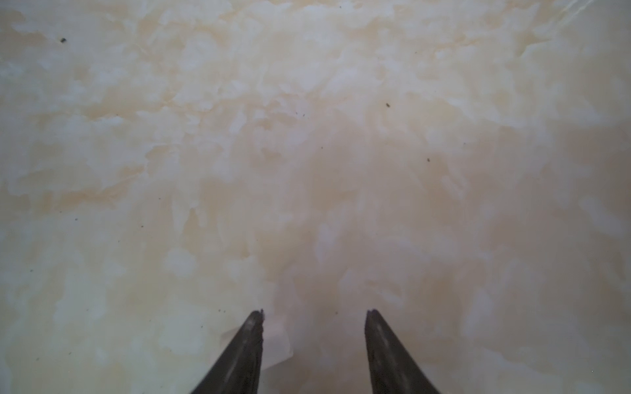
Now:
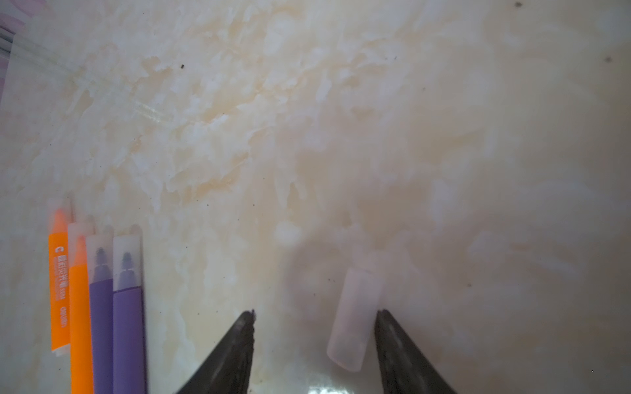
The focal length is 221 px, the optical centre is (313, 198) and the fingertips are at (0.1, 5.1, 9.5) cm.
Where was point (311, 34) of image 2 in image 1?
[233, 66]
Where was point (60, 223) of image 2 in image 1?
out of view
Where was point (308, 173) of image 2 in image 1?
[211, 201]
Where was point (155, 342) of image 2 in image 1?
out of view
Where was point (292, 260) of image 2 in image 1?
[181, 290]
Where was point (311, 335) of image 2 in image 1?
[192, 369]
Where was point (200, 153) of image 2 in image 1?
[75, 154]
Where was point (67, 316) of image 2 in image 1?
out of view
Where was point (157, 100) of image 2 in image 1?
[10, 69]
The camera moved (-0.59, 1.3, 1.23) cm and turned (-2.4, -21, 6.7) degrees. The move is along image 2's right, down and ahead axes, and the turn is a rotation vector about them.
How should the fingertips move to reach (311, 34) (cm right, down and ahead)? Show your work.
Same point in image 1: (233, 66)
Lens distortion: small
Corrected for the turn = (233, 66) rotated by (2.4, 21, -6.7) degrees = (302, 68)
Shift in y = 68 - 34 = 34 px
Pixels from centre = 68 - 198 = -130 px
Depth = (focal length * move down - pixels from centre * move ahead) / shift = (221 * 1.3 - (-130) * 1.23) / 34 = (287.3 - (-159.9)) / 34 = 447.2 / 34 = 13.2 cm
Right of the camera ≈ -0.1 cm
Down from the camera ≈ -9.2 cm
Offset = (right, down, depth) - fingertips = (-0.1, -9.2, 13.2) - (0.1, 5.1, 9.5) = (-0.2, -14.3, 3.7) cm
Between the fingers? no
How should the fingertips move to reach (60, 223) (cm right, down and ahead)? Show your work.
Same point in image 1: out of view, so can't triangulate
Estimated depth ≈ 20.7 cm
Right of the camera = (x - centre x) * depth / focal length = (60 - 313) * 20.7 / 221 = -23.7 cm
Down from the camera = (y - centre y) * depth / focal length = (223 - 198) * 20.7 / 221 = 2.3 cm
Offset = (right, down, depth) - fingertips = (-23.7, 2.3, 20.7) - (0.1, 5.1, 9.5) = (-23.8, -2.8, 11.2) cm
Between the fingers? no
